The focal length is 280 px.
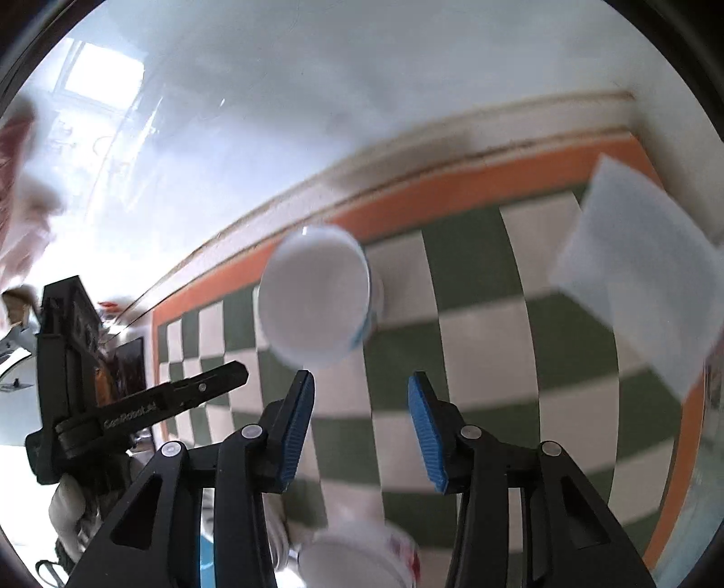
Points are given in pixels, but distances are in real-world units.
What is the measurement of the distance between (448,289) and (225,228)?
292 millimetres

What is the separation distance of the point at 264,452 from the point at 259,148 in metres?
0.236

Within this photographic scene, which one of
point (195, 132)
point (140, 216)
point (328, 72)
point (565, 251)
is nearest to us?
point (328, 72)

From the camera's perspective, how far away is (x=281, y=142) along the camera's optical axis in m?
0.207

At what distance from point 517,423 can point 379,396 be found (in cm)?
13.2

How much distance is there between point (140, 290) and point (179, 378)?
222mm

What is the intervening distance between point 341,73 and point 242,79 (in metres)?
0.069

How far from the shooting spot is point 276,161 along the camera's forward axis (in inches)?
9.14

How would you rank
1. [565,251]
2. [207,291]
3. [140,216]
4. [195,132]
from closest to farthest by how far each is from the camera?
1. [195,132]
2. [565,251]
3. [140,216]
4. [207,291]

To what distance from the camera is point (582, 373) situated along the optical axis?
173mm

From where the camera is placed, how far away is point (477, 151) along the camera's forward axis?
0.229 meters

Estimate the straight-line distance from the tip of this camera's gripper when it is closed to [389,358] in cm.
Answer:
13.3

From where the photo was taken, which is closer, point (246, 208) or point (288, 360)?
point (288, 360)

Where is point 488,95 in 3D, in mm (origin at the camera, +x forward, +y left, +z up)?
(164, -105, 172)

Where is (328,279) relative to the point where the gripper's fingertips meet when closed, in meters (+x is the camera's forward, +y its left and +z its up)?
(0.108, 0.029, 0.058)

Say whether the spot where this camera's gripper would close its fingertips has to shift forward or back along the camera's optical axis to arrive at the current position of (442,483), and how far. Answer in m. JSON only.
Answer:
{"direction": "back", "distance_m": 0.067}

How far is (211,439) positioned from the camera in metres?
0.391

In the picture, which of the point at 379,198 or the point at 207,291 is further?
the point at 207,291

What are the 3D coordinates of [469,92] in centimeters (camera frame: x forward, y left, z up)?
(16.3, -8.6, 17.0)

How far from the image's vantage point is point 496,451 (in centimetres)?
6.3

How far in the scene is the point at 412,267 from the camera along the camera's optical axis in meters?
0.258

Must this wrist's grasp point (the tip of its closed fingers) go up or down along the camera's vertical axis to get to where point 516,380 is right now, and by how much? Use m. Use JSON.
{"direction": "down", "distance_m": 0.026}

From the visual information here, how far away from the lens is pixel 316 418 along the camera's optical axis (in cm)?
29.1

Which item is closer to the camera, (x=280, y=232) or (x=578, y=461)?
(x=578, y=461)

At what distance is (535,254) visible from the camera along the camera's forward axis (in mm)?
203

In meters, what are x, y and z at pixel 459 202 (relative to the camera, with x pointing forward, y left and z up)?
(0.241, -0.092, 0.097)

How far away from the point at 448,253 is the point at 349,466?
239 millimetres
